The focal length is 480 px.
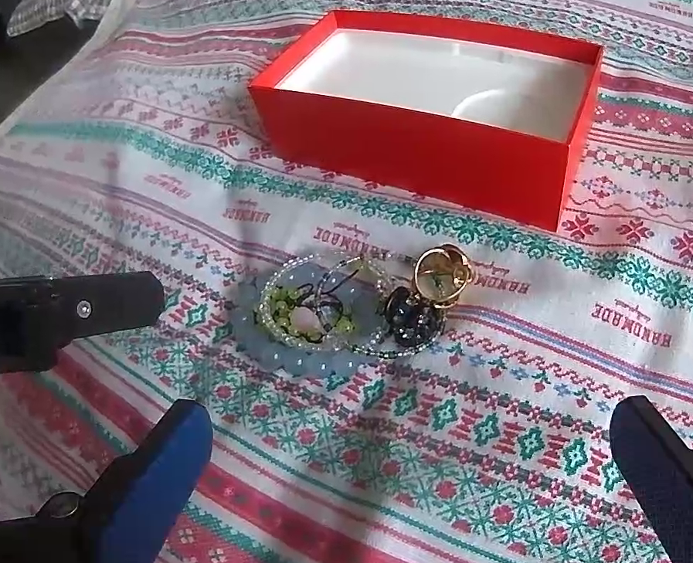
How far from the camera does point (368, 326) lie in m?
0.216

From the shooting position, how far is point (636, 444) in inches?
3.31

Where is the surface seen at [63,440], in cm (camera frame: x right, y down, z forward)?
(-15.4, 8.4, 21.2)

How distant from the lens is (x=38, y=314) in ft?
0.379

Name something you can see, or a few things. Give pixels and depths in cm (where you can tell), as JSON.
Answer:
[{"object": "pale blue bead bracelet", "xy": [296, 359]}, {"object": "open red box", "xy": [419, 144], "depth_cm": 22.0}, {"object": "gold ring", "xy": [442, 273]}]

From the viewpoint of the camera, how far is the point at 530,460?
0.514ft

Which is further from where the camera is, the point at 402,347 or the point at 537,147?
the point at 402,347

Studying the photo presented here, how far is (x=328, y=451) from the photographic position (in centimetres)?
18.7

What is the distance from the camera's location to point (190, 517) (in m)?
0.172

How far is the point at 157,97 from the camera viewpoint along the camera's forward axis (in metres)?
0.345

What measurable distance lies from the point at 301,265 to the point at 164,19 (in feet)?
1.382

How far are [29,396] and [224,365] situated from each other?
13.4 cm

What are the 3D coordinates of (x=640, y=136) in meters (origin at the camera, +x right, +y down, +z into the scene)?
(0.174, -0.088, 0.237)

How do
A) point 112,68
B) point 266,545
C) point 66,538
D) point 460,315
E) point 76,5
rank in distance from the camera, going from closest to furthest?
1. point 66,538
2. point 266,545
3. point 460,315
4. point 112,68
5. point 76,5

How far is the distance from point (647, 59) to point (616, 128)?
80mm

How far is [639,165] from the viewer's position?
0.740 ft

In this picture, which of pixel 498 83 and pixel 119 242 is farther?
pixel 119 242

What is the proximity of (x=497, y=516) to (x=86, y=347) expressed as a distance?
0.219 meters
